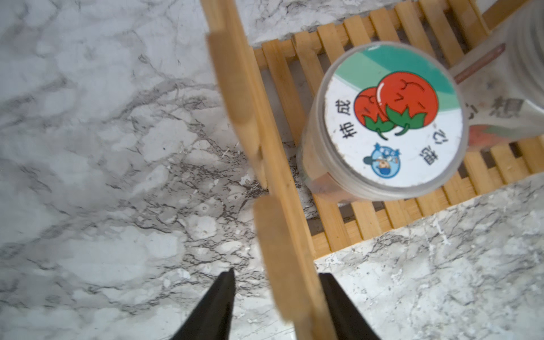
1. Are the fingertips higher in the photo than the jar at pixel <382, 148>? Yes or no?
No
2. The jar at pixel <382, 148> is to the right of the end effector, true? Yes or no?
Yes
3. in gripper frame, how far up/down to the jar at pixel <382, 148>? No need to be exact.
Up: 0.05 meters
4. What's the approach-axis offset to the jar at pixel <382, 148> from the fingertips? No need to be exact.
About 0.03 meters
